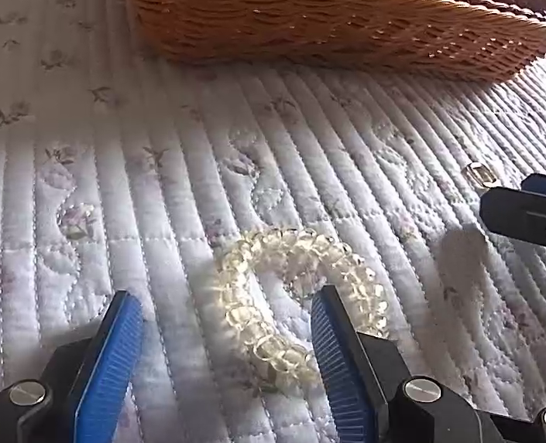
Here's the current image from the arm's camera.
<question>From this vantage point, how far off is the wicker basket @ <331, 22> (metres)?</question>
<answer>Its depth is about 0.194 metres.</answer>
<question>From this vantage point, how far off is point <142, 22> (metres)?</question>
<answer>Its depth is about 0.188 metres.</answer>
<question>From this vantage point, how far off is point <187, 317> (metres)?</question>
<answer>Its depth is about 0.130 metres.</answer>
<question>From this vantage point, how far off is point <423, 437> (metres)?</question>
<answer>Its depth is about 0.072 metres.</answer>
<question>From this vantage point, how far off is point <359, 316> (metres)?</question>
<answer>Its depth is about 0.141 metres.</answer>
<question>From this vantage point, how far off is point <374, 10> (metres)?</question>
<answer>Its depth is about 0.185 metres.</answer>
